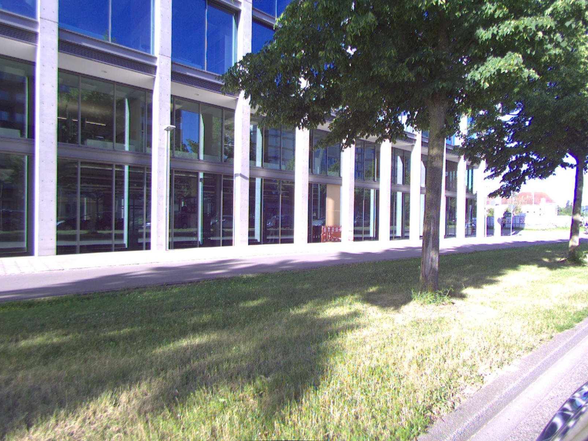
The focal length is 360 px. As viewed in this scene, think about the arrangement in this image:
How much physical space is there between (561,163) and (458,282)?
10.6 meters

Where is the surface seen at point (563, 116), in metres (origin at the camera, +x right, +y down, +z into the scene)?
(7.98, -2.97, 10.88)

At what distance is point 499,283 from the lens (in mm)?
8178

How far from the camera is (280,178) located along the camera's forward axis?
66.7 feet

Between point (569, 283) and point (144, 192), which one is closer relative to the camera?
point (569, 283)

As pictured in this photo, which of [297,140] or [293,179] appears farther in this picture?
[293,179]

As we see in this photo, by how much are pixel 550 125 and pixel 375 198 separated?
1374 centimetres

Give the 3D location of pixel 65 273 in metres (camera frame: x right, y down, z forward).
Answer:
(-5.48, 1.23, 8.68)

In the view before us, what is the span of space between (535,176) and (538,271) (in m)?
7.27

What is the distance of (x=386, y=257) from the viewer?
1381 centimetres

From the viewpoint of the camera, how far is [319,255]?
1346cm

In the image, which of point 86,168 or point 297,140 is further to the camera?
point 86,168

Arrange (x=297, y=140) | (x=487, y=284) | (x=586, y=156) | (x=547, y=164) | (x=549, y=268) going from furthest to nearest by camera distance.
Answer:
(x=297, y=140), (x=547, y=164), (x=586, y=156), (x=549, y=268), (x=487, y=284)

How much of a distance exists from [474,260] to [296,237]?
8.78 meters

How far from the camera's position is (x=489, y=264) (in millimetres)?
11577

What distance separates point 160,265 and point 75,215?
5934 mm

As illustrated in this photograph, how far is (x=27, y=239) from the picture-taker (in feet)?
42.2

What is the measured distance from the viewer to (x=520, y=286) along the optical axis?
767cm

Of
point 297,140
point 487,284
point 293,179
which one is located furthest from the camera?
point 293,179

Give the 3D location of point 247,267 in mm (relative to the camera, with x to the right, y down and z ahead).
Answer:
(-1300, 1279, 10272)

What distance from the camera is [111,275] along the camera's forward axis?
341 inches

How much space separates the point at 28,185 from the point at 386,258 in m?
13.9

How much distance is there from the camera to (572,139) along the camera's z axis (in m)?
14.3
